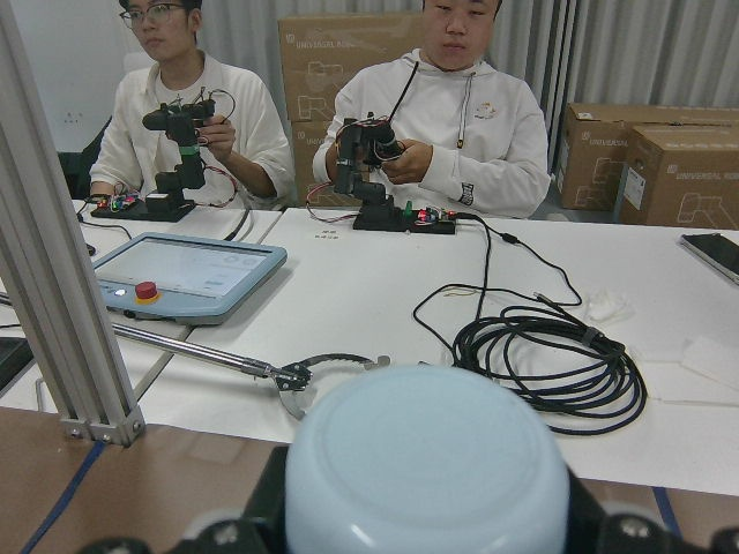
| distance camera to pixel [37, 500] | 17 inches. |
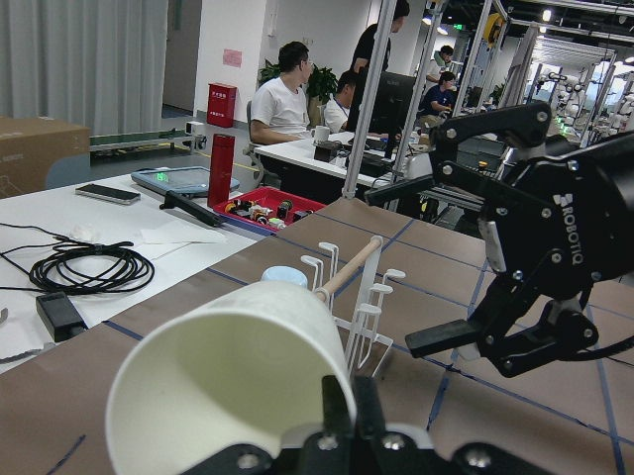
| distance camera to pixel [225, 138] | 51 inches. |
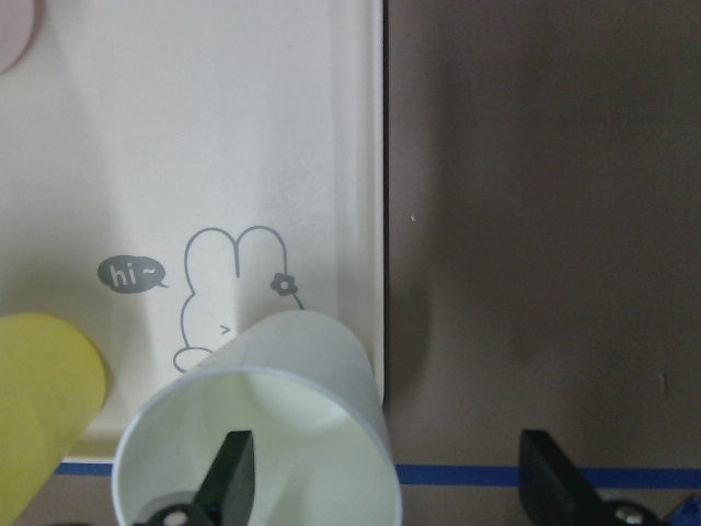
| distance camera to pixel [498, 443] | 9 inches. |
